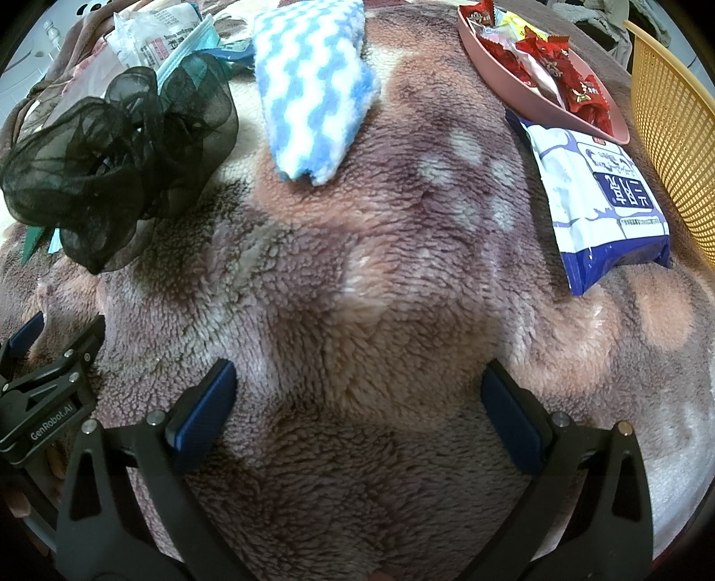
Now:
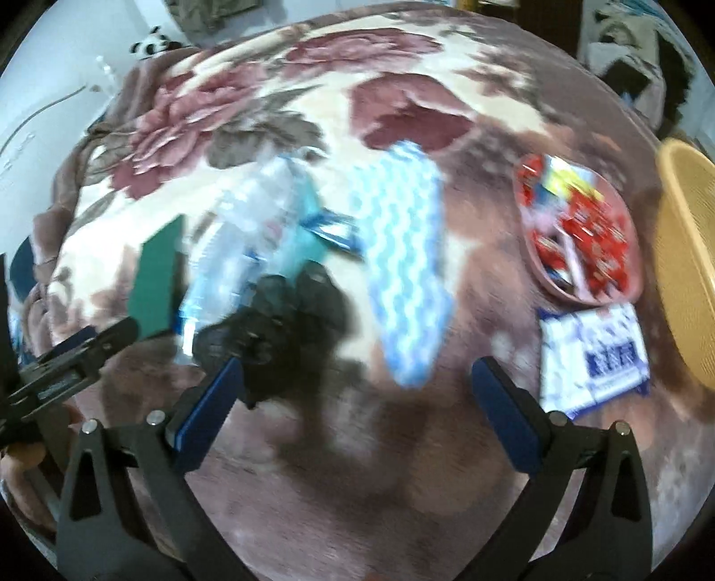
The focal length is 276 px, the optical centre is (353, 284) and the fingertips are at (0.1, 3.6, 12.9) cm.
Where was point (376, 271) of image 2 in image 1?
[265, 47]
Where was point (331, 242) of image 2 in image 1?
[223, 60]
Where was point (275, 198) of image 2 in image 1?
[169, 26]
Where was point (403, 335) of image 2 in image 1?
[296, 97]
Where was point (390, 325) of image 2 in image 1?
[276, 90]
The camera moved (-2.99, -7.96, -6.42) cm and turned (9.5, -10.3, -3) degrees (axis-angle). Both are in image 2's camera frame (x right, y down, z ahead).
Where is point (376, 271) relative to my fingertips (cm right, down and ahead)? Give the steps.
Match in image 1: (265, 47)
Lens distortion: too large to triangulate
Depth ≈ 16.5 cm
Right of the camera = (x - centre x) × depth / focal length = (376 - 353) × 16.5 / 276 = 1.4 cm
Down from the camera = (y - centre y) × depth / focal length = (271 - 284) × 16.5 / 276 = -0.8 cm
From the fingertips = (right, down, depth) - fingertips = (1.4, -0.8, 16.5) - (0.1, 3.6, 12.9) = (1.3, -4.4, 3.6) cm
Between the fingers? no
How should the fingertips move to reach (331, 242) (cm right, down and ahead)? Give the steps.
Match in image 1: (223, 60)
Lens distortion: too large to triangulate
Depth ≈ 19.8 cm
Right of the camera = (x - centre x) × depth / focal length = (331 - 353) × 19.8 / 276 = -1.6 cm
Down from the camera = (y - centre y) × depth / focal length = (242 - 284) × 19.8 / 276 = -3.0 cm
From the fingertips = (right, down, depth) - fingertips = (-1.6, -3.0, 19.8) - (0.1, 3.6, 12.9) = (-1.7, -6.6, 6.9) cm
Between the fingers? no
